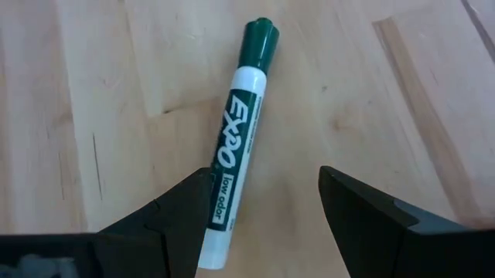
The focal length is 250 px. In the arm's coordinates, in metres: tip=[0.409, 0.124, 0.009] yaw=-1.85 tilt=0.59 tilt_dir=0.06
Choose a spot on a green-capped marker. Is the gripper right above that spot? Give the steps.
Green-capped marker: pixel (231, 147)
Where the gripper would land: (273, 180)
Offset right in the picture ≈ -0.016 m
Offset up in the picture ≈ 0.013 m
Picture right, in the arm's axes = (cos(yaw), sin(yaw)) = (cos(-1.85), sin(-1.85)) = (-0.276, -0.961)
Picture up, in the arm's axes = (-sin(yaw), cos(yaw)) = (0.961, -0.276)
Move = offset right × picture right + offset up × picture up = -0.016 × (-0.276, -0.961) + 0.013 × (0.961, -0.276) = (0.017, 0.012) m
Target = tip + move = (0.409, 0.124) + (0.017, 0.012) = (0.426, 0.136) m
Distance to move = √(0.017² + 0.012²) = 0.021 m
Lined up (within 0.02 m)? 0.021 ≥ 0.02, so no
